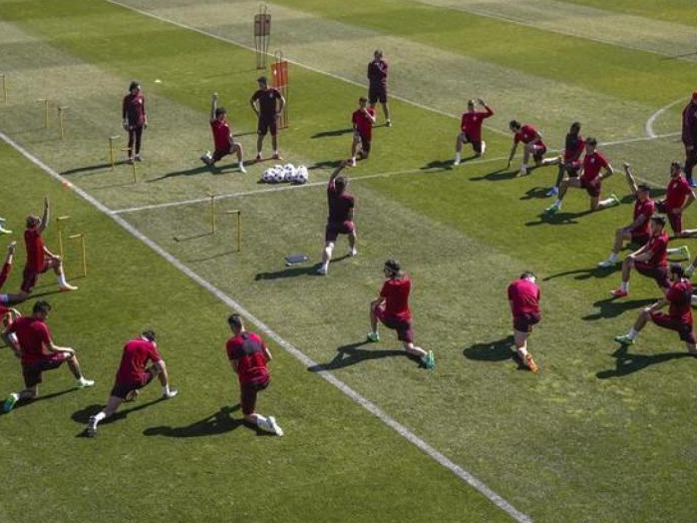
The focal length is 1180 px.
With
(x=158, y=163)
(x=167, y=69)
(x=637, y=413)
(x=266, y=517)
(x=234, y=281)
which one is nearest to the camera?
(x=266, y=517)

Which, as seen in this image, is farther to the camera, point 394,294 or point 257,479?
point 394,294

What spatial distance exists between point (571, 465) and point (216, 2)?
4604cm

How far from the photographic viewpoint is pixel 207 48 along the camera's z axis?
47868 mm

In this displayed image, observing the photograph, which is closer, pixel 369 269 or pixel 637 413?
pixel 637 413

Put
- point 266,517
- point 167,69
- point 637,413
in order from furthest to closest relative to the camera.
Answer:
point 167,69
point 637,413
point 266,517

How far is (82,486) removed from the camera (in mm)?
16403

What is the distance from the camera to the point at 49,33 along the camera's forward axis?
5081 cm

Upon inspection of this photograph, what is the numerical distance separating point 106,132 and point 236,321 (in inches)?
739

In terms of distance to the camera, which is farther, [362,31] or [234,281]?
[362,31]

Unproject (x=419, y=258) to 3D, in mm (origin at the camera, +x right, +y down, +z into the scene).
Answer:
(1524, -75, 25397)

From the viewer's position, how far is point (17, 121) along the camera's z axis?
3675 centimetres

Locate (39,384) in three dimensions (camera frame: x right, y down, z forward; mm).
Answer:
(-5071, 2020, 19321)

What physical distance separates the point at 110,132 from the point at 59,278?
12.5 meters

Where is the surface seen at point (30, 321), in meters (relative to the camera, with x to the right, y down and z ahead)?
(-5.03, 0.95, 18.64)

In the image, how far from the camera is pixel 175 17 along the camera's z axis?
55.1 metres

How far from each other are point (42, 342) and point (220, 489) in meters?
4.19

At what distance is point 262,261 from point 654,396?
9.26m

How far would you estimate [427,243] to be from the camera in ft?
86.4

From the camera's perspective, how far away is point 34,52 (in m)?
47.0

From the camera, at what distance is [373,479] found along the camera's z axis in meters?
16.8

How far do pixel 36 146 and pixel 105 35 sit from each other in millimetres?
17647

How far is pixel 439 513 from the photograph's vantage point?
16.0 metres
